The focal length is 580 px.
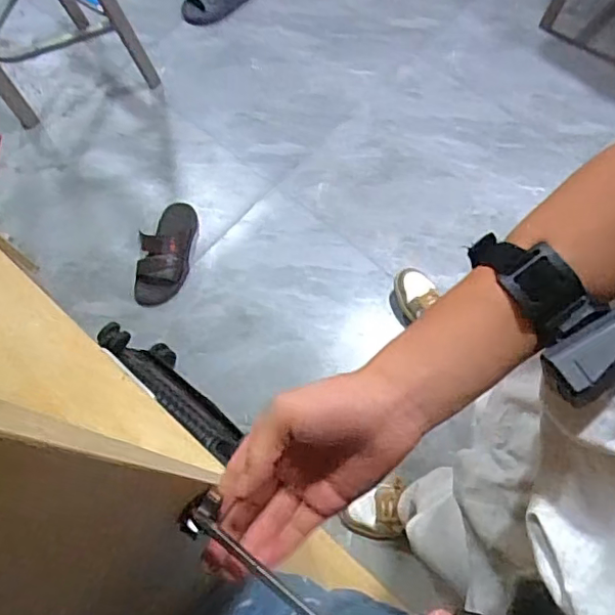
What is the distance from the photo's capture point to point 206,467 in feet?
1.86

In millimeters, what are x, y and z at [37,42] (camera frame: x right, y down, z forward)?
(-796, -783, 1720)

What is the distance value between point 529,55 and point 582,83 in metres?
0.16

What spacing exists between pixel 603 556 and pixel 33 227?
139.4cm

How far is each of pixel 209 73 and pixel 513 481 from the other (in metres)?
1.45

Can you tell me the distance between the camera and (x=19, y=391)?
0.59m

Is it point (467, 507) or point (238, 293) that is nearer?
point (467, 507)

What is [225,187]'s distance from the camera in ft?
4.74

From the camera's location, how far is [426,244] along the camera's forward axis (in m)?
1.36

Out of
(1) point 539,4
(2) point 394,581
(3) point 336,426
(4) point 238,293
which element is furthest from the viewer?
(1) point 539,4

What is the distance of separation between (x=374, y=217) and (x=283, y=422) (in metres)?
1.11

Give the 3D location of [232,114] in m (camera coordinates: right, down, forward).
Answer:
(-0.195, -0.508, 1.508)

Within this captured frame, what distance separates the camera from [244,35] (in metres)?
1.62

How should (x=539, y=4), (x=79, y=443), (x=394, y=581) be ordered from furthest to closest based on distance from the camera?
(x=539, y=4) → (x=394, y=581) → (x=79, y=443)

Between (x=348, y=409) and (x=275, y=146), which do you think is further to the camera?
(x=275, y=146)

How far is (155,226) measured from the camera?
141.4cm

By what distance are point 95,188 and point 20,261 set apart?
0.858 ft

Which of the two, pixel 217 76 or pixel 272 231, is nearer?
pixel 272 231

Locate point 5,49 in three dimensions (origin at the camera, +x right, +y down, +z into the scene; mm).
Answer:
(-822, -705, 1597)

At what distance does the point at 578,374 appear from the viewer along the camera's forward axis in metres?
0.31

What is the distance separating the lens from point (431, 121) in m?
1.47

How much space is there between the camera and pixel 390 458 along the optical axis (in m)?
0.35

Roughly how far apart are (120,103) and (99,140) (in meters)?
0.13
